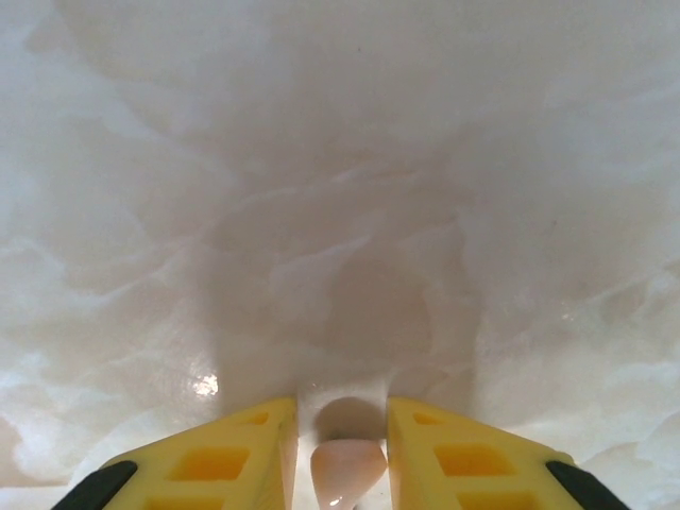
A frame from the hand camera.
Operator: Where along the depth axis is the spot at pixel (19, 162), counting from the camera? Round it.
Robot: 3 in
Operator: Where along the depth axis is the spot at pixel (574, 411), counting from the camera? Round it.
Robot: 4 in
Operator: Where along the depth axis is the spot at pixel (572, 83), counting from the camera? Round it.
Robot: 3 in
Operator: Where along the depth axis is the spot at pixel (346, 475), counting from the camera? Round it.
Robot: 4 in
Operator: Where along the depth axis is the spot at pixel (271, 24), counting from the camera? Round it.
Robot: 3 in
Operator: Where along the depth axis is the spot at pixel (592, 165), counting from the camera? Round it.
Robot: 3 in
